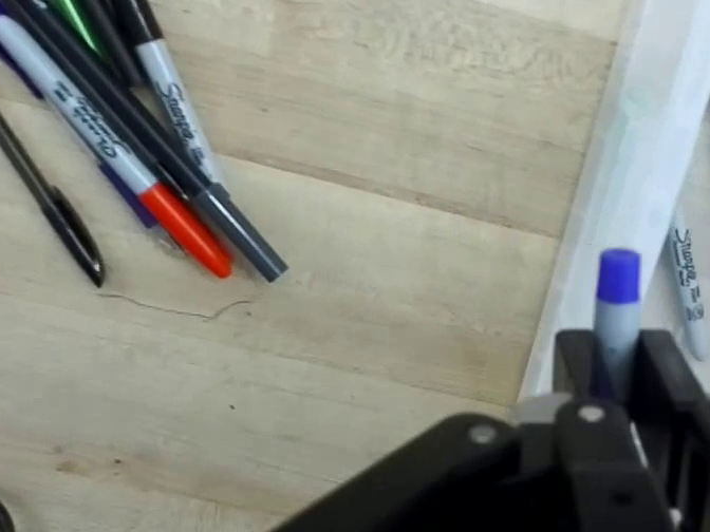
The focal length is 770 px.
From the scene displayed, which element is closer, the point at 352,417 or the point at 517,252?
the point at 517,252

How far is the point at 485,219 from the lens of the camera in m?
0.364

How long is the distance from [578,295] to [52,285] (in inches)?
9.88

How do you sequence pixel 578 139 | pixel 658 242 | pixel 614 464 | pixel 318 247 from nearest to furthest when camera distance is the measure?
pixel 614 464 → pixel 658 242 → pixel 578 139 → pixel 318 247

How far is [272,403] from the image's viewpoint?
40.5 cm

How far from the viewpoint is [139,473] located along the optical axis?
0.425m

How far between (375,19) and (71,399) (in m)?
0.241

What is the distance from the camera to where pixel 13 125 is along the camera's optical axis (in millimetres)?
376

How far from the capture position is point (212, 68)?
0.358 meters

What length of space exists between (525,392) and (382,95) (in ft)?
0.529

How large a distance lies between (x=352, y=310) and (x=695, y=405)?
26.7 cm

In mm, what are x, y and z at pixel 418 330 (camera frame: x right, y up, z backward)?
(32, -32, -385)

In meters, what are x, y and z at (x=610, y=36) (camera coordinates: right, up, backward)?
(0.112, 0.102, -0.334)

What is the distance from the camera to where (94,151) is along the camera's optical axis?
359 millimetres

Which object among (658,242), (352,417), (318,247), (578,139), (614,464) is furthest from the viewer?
(352,417)

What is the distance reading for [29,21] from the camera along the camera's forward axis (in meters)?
0.347

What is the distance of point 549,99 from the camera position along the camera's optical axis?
0.345 meters

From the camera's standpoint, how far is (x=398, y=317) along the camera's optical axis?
1.258 feet

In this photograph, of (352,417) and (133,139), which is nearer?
(133,139)

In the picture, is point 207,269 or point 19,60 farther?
point 207,269

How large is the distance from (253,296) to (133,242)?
0.195 ft

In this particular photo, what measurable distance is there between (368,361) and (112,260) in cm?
13.0

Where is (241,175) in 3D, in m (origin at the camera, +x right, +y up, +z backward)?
(-0.051, 0.041, -0.372)
